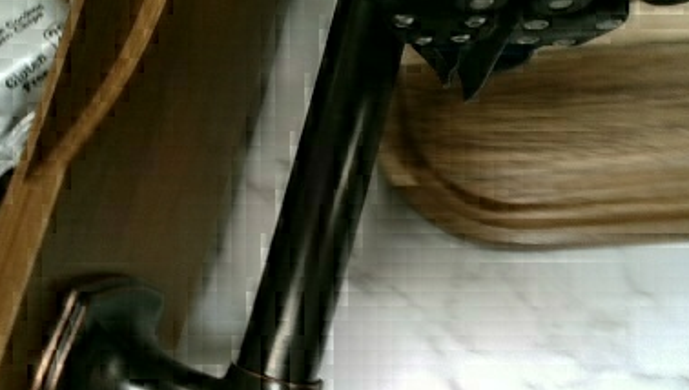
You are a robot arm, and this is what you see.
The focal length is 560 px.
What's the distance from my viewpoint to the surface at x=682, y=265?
~0.209 m.

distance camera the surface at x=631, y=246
~0.212 m.

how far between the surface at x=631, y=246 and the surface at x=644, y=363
~0.043 m.

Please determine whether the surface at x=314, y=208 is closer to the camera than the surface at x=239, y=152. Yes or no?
Yes.

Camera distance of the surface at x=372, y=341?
~0.220 m.

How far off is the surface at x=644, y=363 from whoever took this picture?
~0.207 m.

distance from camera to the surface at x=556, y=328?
~0.213 m.

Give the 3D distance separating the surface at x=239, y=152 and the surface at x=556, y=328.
~0.142 m.

